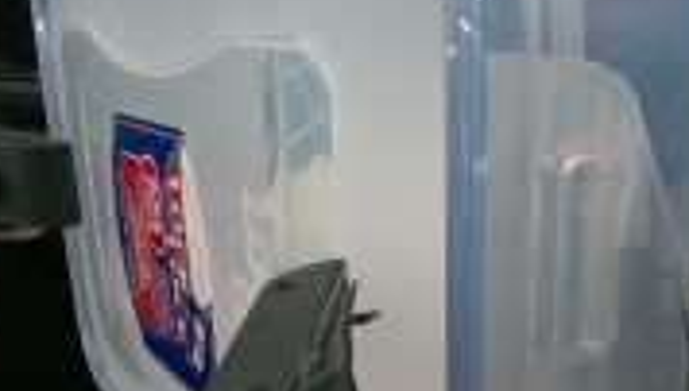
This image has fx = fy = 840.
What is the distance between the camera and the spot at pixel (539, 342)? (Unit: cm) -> Its depth is about 9.3 cm.
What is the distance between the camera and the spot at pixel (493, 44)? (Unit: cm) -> Its depth is about 8.8 cm.
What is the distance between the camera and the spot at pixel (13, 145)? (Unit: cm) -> Its depth is about 24.4 cm.
